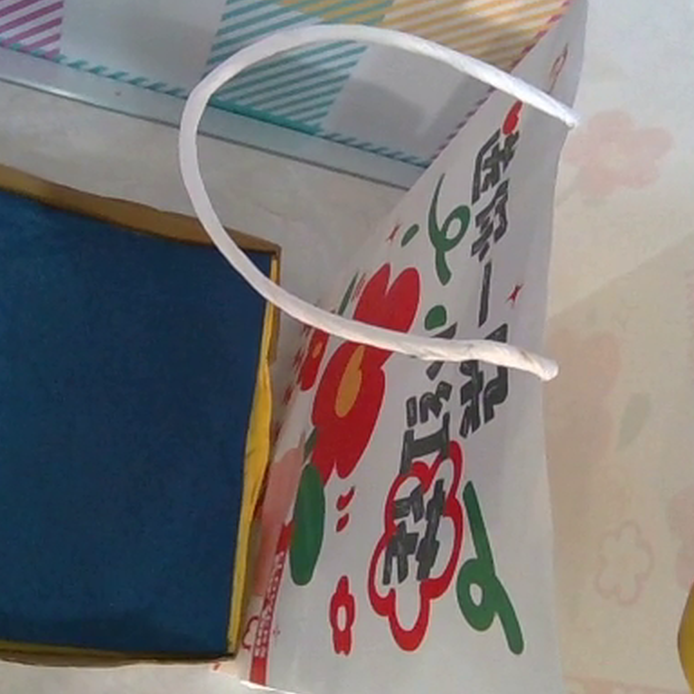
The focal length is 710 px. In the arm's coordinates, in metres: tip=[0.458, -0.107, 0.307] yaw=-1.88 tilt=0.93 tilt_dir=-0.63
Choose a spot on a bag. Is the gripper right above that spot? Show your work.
Bag: pixel (472, 456)
Where the gripper would land: (96, 647)
Offset right in the picture ≈ 0.057 m
Offset up in the picture ≈ 0.038 m
Picture right, in the arm's axes = (cos(yaw), sin(yaw)) = (cos(-1.88), sin(-1.88)) = (-0.304, -0.953)
Picture up, in the arm's axes = (-sin(yaw), cos(yaw)) = (0.953, -0.304)
Move = offset right * picture right + offset up * picture up = 0.057 * (-0.304, -0.953) + 0.038 * (0.953, -0.304) = (0.019, -0.066) m
Target = tip + move = (0.458, -0.107) + (0.019, -0.066) = (0.477, -0.173) m
Length of the move = sqrt(0.019^2 + (-0.066)^2) = 0.069 m
Lined up (within 0.02 m)? 0.069 >= 0.02, so no
